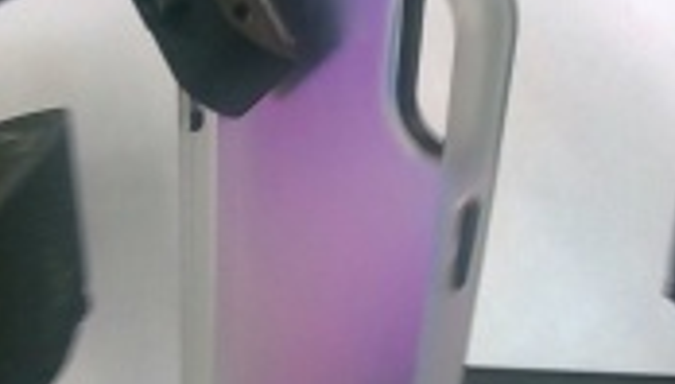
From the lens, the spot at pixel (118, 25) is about 17.7 inches away.
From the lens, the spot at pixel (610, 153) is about 12.3 inches away.
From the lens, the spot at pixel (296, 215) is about 6.3 inches away.
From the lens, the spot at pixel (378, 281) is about 5.8 inches away.
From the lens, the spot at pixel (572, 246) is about 11.5 inches away.
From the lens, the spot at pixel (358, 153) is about 5.6 inches away.
